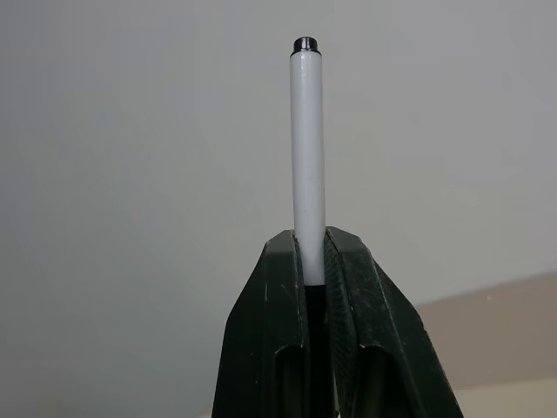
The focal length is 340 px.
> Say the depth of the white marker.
91mm.
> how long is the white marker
64mm.
